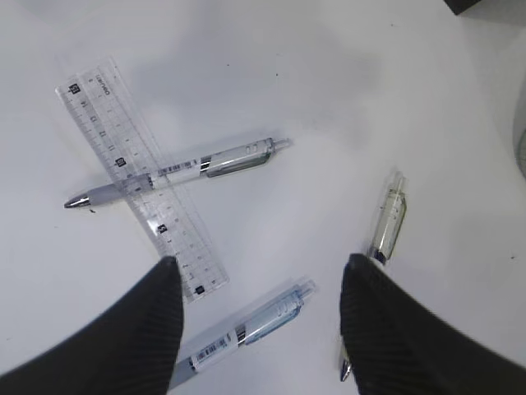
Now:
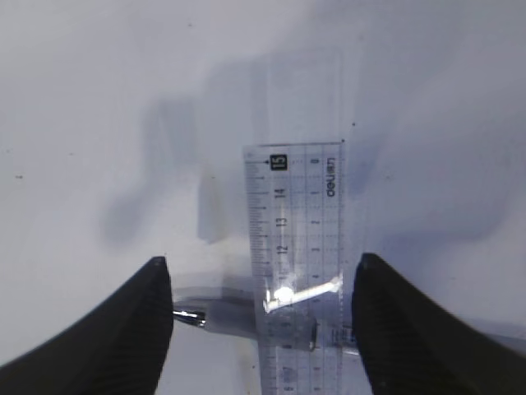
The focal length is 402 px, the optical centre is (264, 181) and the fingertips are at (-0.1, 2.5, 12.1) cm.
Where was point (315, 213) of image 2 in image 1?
[106, 106]
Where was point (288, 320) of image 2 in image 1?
[129, 172]
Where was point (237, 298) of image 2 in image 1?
[105, 185]
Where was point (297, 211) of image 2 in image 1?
[97, 109]
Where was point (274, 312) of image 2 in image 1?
[119, 171]
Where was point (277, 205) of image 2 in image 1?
[87, 110]
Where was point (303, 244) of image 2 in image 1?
[111, 125]
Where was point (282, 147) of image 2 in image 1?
[72, 80]
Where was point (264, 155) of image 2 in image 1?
[66, 88]
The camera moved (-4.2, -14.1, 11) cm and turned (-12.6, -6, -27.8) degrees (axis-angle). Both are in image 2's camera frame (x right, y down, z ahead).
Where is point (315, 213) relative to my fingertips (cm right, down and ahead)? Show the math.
Match in image 1: (106, 106)
Lens distortion: small
Corrected for the turn = (106, 106) rotated by (12.6, 6, 27.8) degrees = (217, -45)
Parallax in y = -45 - 213 = -258 px
Pixels from centre = -45 - 181 = -226 px
Depth = (focal length * move down - pixels from centre * move ahead) / parallax = (402 * (-14.1) - (-226) * 11) / (-258) = (-5668.2 - (-2486)) / (-258) = -3182.2 / (-258) = 12.3 cm
Right of the camera = (x - centre x) * depth / focal length = (315 - 264) * 12.3 / 402 = 1.6 cm
Down from the camera = (y - centre y) * depth / focal length = (213 - 181) * 12.3 / 402 = 1.0 cm
Offset = (right, down, depth) - fingertips = (1.6, 1.0, 12.3) - (-0.1, 2.5, 12.1) = (1.7, -1.5, 0.2) cm
If I closed now, would that point be between the fingertips? maybe
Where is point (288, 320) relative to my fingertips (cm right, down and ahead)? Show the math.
Match in image 1: (129, 172)
Lens distortion: small
Corrected for the turn = (129, 172) rotated by (12.6, 6, 27.8) degrees = (209, 33)
Parallax in y = 33 - 320 = -287 px
Pixels from centre = 33 - 181 = -148 px
Depth = (focal length * move down - pixels from centre * move ahead) / parallax = (402 * (-14.1) - (-148) * 11) / (-287) = (-5668.2 - (-1628)) / (-287) = -4040.2 / (-287) = 14.1 cm
Right of the camera = (x - centre x) * depth / focal length = (288 - 264) * 14.1 / 402 = 0.8 cm
Down from the camera = (y - centre y) * depth / focal length = (320 - 181) * 14.1 / 402 = 4.9 cm
Offset = (right, down, depth) - fingertips = (0.8, 4.9, 14.1) - (-0.1, 2.5, 12.1) = (0.9, 2.4, 2.0) cm
If I closed now, would that point be between the fingertips? no
